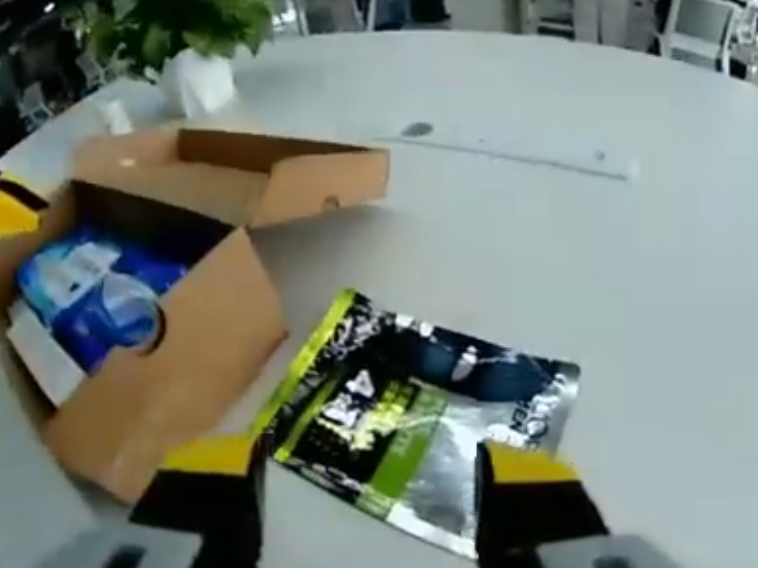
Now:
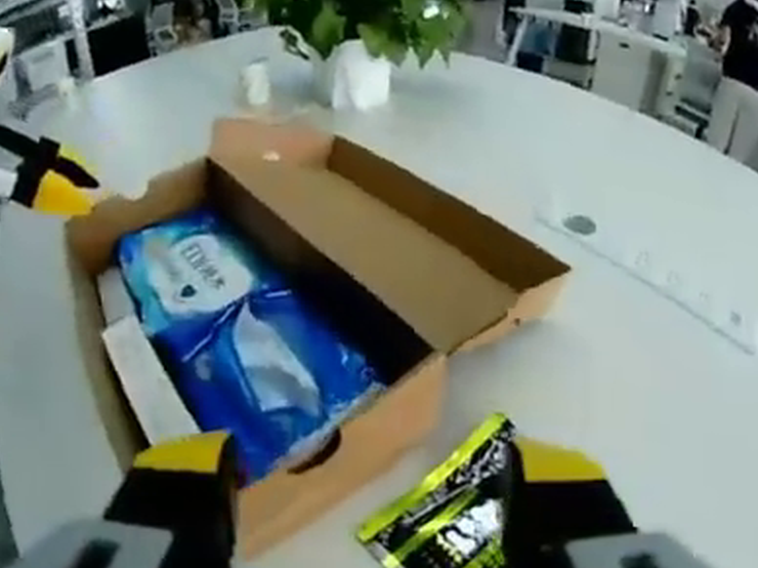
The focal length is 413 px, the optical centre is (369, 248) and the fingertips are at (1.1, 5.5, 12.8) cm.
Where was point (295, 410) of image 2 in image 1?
[143, 319]
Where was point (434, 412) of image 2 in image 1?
[274, 297]
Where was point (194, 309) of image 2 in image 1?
[79, 295]
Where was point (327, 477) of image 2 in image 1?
[179, 367]
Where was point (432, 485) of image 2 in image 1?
[301, 370]
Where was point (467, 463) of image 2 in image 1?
[331, 342]
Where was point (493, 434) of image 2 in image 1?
[348, 310]
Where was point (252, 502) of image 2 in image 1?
[100, 390]
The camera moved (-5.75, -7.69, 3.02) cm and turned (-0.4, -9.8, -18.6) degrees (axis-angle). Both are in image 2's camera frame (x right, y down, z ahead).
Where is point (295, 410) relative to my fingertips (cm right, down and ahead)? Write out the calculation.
Same point in image 1: (143, 319)
Lens distortion: too large to triangulate
Estimated depth ≈ 18.9 cm
Right of the camera ≈ -3.6 cm
Down from the camera ≈ 7.9 cm
From the fingertips = (right, down, depth) - fingertips = (-3.6, 7.9, 18.9) - (1.1, 5.5, 12.8) = (-4.7, 2.4, 6.1) cm
Between the fingers? no
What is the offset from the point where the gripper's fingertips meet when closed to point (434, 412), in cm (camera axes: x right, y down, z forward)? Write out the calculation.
Same point in image 1: (274, 297)
Lens distortion: too large to triangulate
Estimated depth ≈ 21.7 cm
Right of the camera ≈ 3.7 cm
Down from the camera ≈ 9.2 cm
From the fingertips = (right, down, depth) - fingertips = (3.7, 9.2, 21.7) - (1.1, 5.5, 12.8) = (2.6, 3.7, 8.9) cm
Between the fingers? no
